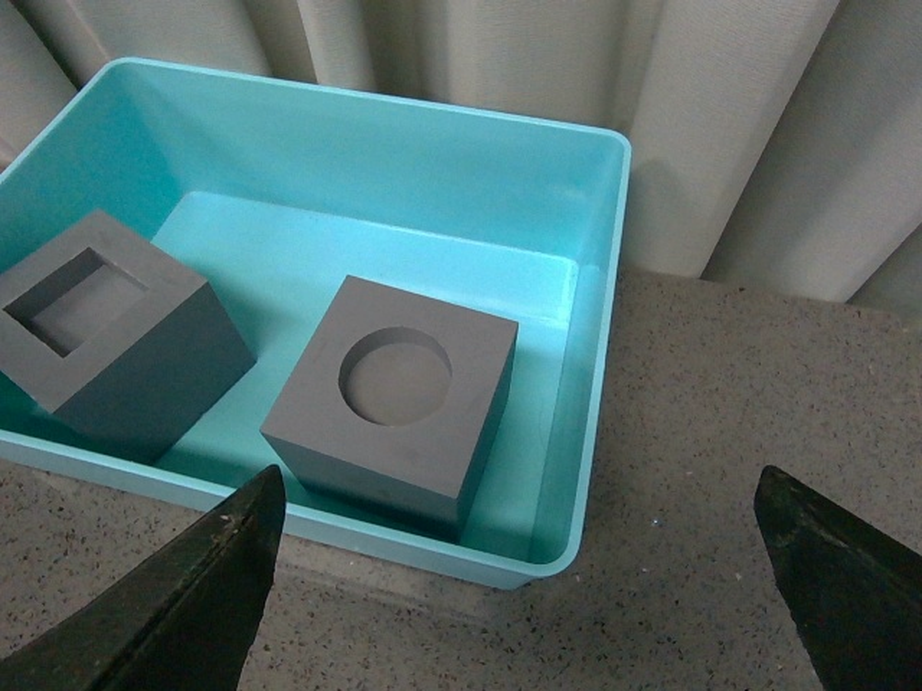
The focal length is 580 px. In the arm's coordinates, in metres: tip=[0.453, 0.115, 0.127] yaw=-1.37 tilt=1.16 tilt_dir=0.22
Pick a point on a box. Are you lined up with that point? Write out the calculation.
Box: at (385, 416)
Going straight down, the gripper lands at: (488, 662)
Gap right in the picture ≈ -0.046 m
Gap up in the picture ≈ 0.086 m
Picture right, in the arm's axes = (cos(yaw), sin(yaw)) = (cos(-1.37), sin(-1.37)) = (0.199, -0.980)
Picture up, in the arm's axes = (-sin(yaw), cos(yaw)) = (0.980, 0.199)
Move = gap right · picture right + gap up · picture up = -0.046 · (0.199, -0.980) + 0.086 · (0.980, 0.199) = (0.075, 0.062) m
Goal = tip + move = (0.453, 0.115) + (0.075, 0.062) = (0.528, 0.177) m
Distance to move = √(0.075² + 0.062²) = 0.097 m
Lined up (within 0.02 m)? 0.097 ≥ 0.02, so no
